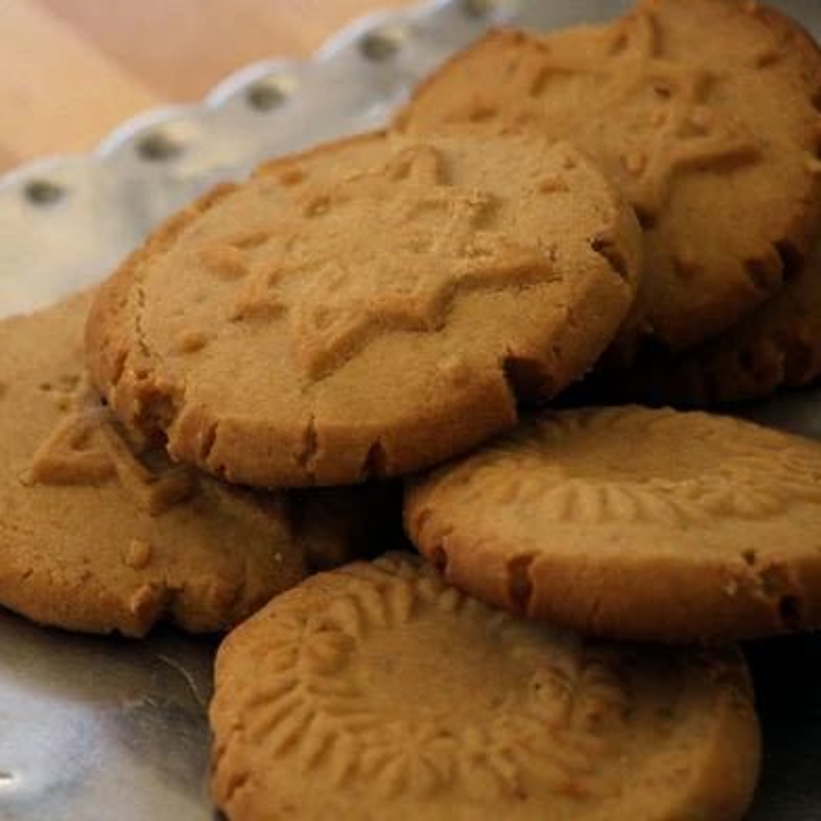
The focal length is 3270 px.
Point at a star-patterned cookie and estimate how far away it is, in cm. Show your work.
Pixel: (367, 304)
Edges: (95, 380), (635, 229)
Size in pixels = sqrt((635 - 95)^2 + (380 - 229)^2) = 561 px
Actual size ≈ 6.9 cm
Depth = focal length * actual size / size in pixels = 3270 * 6.9 / 561 = 40.2 cm
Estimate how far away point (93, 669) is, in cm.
40.4
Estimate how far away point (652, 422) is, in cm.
39.7
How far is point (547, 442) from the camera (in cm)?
39.3
